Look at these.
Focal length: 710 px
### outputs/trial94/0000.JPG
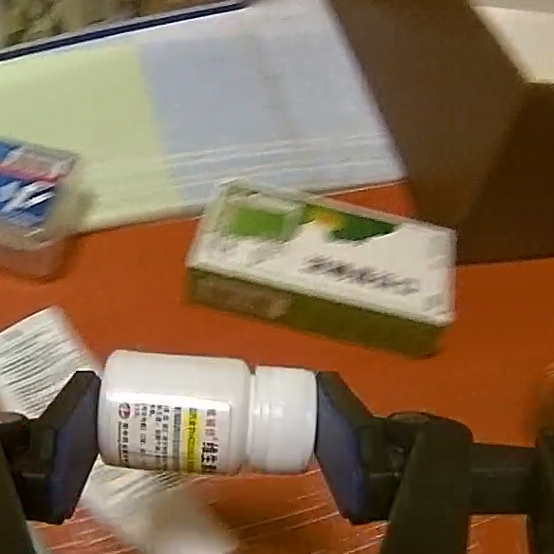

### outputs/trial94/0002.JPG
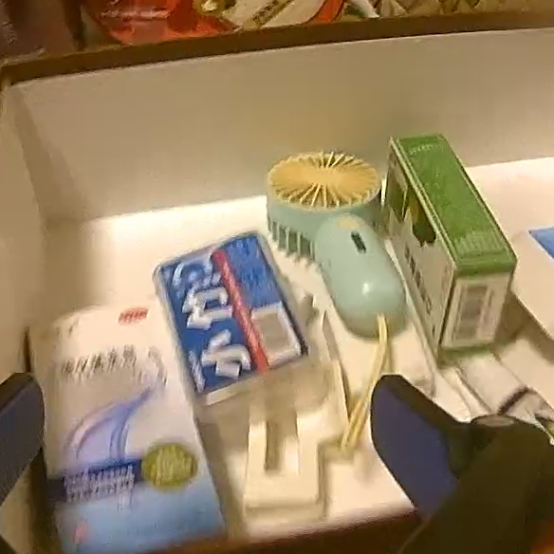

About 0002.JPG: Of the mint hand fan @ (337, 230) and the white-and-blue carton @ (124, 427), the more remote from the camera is the mint hand fan.
